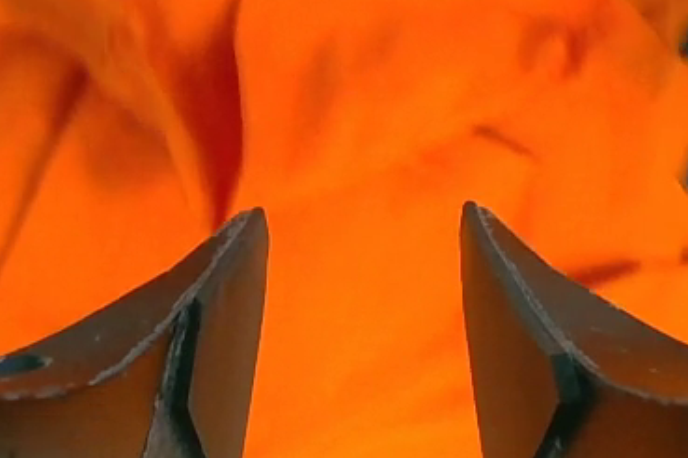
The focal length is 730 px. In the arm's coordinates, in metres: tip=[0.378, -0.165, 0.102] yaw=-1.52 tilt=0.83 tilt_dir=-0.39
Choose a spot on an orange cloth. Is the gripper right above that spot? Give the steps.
Orange cloth: pixel (19, 112)
Where the gripper would land: (283, 182)
Error right in the image ≈ -0.063 m
Error up in the image ≈ 0.019 m
Image right, in the arm's axes = (cos(yaw), sin(yaw)) = (cos(-1.52), sin(-1.52)) = (0.051, -0.999)
Image up, in the arm's axes = (-sin(yaw), cos(yaw)) = (0.999, 0.051)
Move = error right × image right + error up × image up = -0.063 × (0.051, -0.999) + 0.019 × (0.999, 0.051) = (0.016, 0.064) m
New position = tip + move = (0.378, -0.165) + (0.016, 0.064) = (0.394, -0.101) m
Distance to move = √(0.016² + 0.064²) = 0.066 m
Lined up (within 0.02 m)? 0.066 ≥ 0.02, so no
